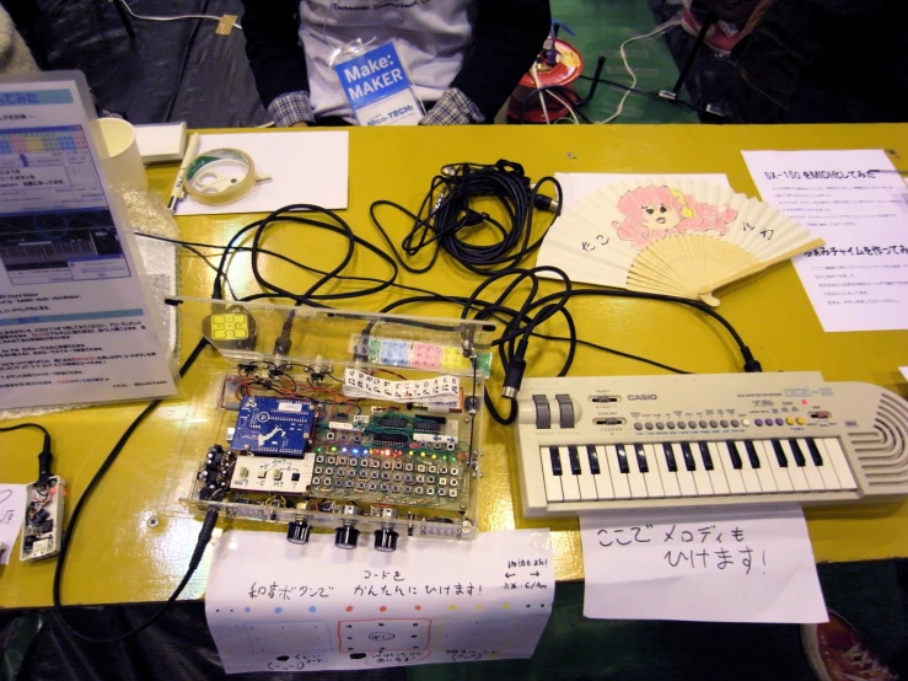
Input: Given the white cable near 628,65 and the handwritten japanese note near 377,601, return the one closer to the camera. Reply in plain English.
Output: Of the white cable near 628,65 and the handwritten japanese note near 377,601, the lower depth value goes to the handwritten japanese note.
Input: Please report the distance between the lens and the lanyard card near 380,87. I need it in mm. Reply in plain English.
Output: The lanyard card near 380,87 lies at roughly 994 mm from the camera.
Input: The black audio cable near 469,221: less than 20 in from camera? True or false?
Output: False
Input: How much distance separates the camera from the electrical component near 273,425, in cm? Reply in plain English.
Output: The camera is separated from the electrical component near 273,425 by 61.5 cm.
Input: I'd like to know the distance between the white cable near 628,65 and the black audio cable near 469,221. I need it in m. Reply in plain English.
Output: In the real scene, the white cable near 628,65 and the black audio cable near 469,221 are separated by 1.036 m, point to point.
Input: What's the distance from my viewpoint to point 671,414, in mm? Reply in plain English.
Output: The range from the camera to point 671,414 is 635 mm.
